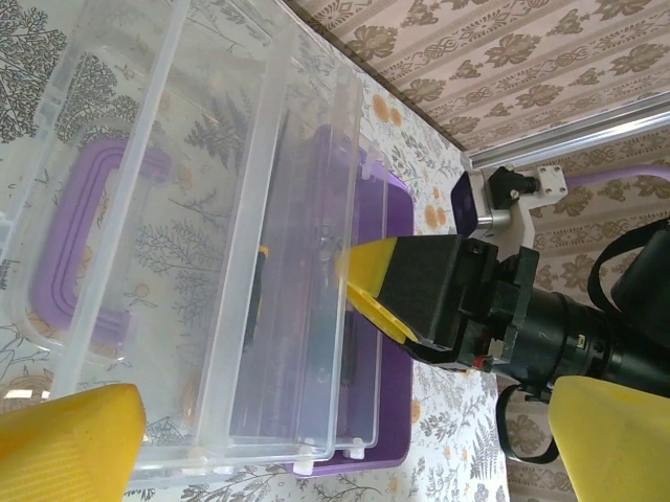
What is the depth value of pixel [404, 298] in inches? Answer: 8.4 in
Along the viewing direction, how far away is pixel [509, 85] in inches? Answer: 24.9 in
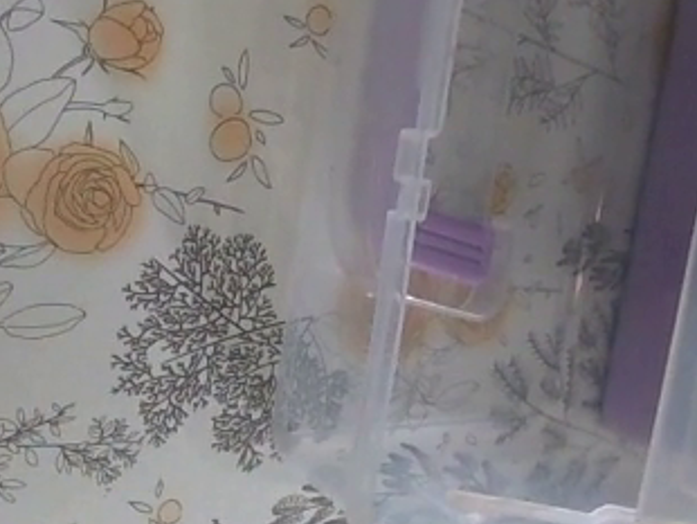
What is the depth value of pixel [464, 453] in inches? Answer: 12.3 in
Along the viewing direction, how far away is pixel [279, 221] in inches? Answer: 9.6 in
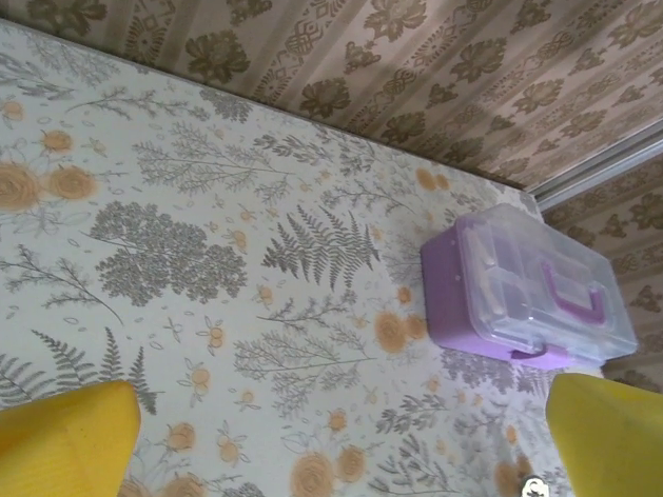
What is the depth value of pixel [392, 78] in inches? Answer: 20.0 in
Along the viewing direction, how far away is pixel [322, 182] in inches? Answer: 19.2 in
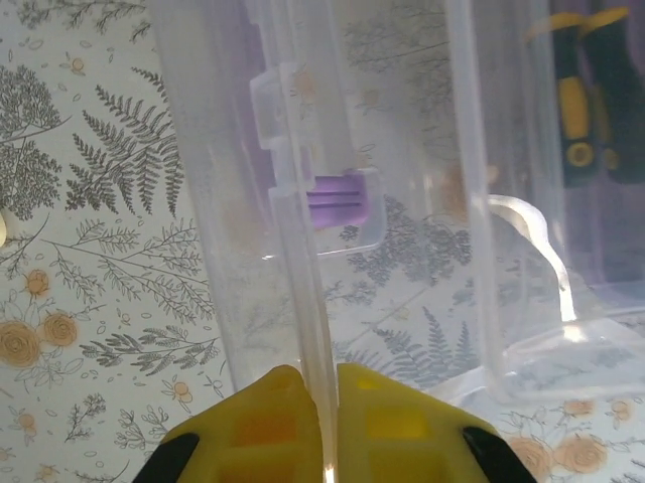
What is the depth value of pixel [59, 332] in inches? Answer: 11.8 in
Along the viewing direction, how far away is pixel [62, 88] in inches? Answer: 10.5 in
